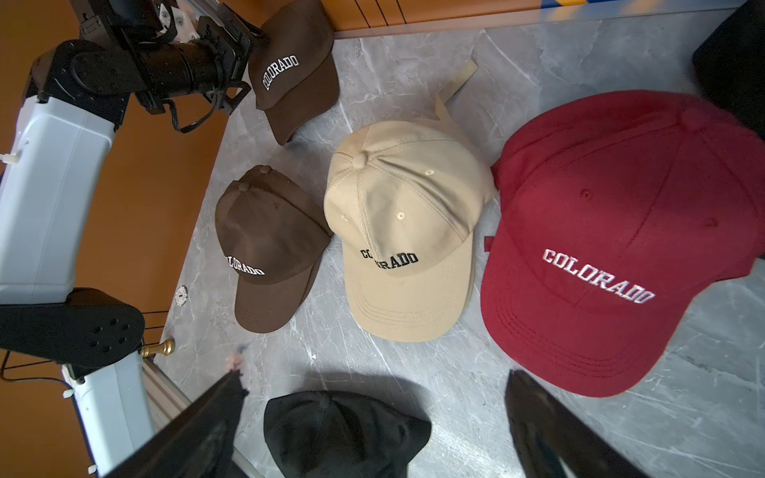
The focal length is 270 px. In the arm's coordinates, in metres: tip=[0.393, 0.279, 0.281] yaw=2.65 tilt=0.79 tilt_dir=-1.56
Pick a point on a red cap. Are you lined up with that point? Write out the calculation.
Red cap: at (620, 231)
Spot straight below the gripper: (469, 322)
Error right in the picture: about 0.122 m
Error up in the picture: about 0.073 m
Picture right, in the arm's axes = (cos(yaw), sin(yaw)) = (cos(2.65), sin(2.65)) = (-0.882, 0.472)
Picture up, in the arm's axes = (-sin(yaw), cos(yaw)) = (-0.472, -0.882)
Move = error right * picture right + error up * picture up = 0.122 * (-0.882, 0.472) + 0.073 * (-0.472, -0.882) = (-0.142, -0.007) m
Goal = tip + move = (0.393, 0.279) + (-0.142, -0.007) = (0.251, 0.272) m
Length of the move = sqrt((-0.142)^2 + (-0.007)^2) = 0.142 m
Lined up (within 0.02 m)? 0.142 >= 0.02, so no
